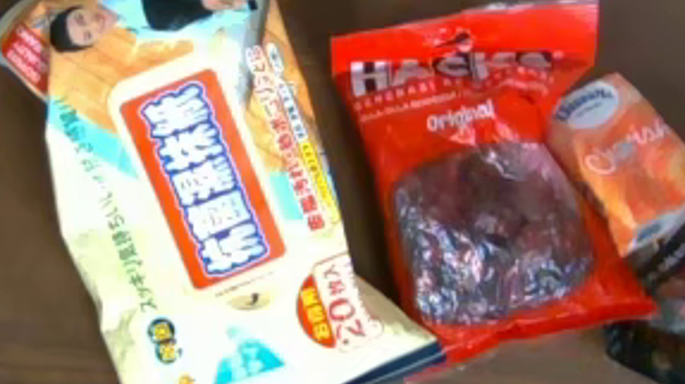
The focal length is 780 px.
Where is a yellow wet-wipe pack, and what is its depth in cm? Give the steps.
Position in the image: (251, 330)
Edge pixels: (74, 257), (323, 154)
Size in pixels = sqrt((323 - 74)^2 + (257 - 154)^2) = 269 px
Actual size: about 11.3 cm
Distance from the camera = focal length * actual size / size in pixels = 780 * 11.3 / 269 = 32.8 cm
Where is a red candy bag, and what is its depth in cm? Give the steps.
Position in the image: (511, 268)
Edge pixels: (461, 12), (525, 335)
Size in pixels = sqrt((525 - 461)^2 + (335 - 12)^2) = 329 px
Actual size: about 14.2 cm
Distance from the camera = focal length * actual size / size in pixels = 780 * 14.2 / 329 = 33.7 cm
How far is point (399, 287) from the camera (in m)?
0.345
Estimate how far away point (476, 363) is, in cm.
36.5
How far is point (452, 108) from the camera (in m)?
0.333
